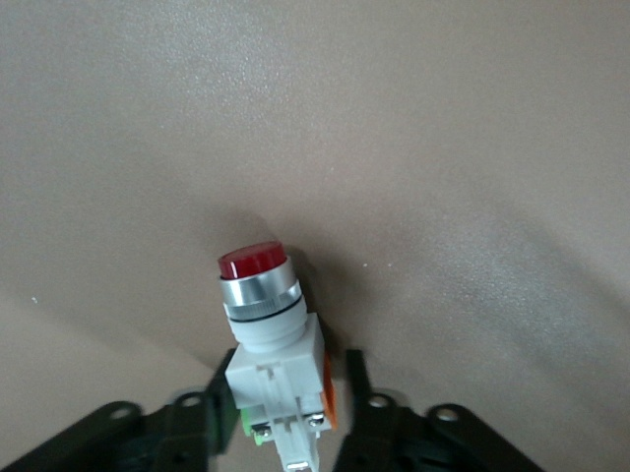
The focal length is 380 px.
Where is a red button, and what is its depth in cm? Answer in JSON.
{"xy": [254, 260], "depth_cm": 12.6}
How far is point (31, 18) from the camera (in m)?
0.137
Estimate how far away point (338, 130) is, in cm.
14.3
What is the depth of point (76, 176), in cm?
14.8
